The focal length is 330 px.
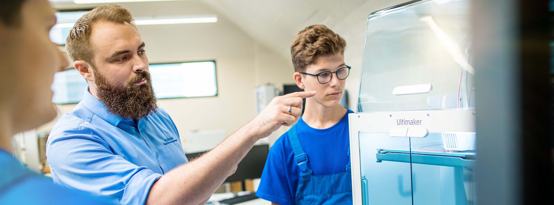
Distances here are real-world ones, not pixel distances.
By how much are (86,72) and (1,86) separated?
1.02 metres

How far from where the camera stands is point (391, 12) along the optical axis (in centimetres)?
114

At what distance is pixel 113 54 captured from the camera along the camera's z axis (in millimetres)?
1218

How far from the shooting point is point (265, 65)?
6895 millimetres

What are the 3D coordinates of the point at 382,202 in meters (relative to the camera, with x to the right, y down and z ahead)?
(0.34, 0.32, 1.06)

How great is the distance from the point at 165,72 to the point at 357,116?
20.9 feet

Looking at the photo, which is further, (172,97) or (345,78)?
(172,97)

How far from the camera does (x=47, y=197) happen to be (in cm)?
35

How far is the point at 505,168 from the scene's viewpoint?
0.29 m

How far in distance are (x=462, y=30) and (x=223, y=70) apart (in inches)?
244

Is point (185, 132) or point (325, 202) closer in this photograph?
point (325, 202)

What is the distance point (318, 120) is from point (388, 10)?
0.60 m

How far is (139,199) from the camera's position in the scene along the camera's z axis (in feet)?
3.09

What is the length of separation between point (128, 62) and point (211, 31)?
586cm

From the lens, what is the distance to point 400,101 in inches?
43.9

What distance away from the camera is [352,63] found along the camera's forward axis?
3117 millimetres

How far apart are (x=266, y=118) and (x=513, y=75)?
0.78 m

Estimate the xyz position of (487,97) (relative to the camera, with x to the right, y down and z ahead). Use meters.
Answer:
(0.19, 0.00, 0.29)

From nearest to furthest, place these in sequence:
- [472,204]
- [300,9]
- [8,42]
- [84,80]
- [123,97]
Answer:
1. [8,42]
2. [472,204]
3. [123,97]
4. [300,9]
5. [84,80]

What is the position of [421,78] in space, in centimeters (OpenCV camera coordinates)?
(48, -8, 111)

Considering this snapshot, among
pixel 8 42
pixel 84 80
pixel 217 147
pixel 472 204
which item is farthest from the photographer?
pixel 84 80

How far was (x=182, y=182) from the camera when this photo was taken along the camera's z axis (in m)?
0.94

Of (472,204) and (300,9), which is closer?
(472,204)
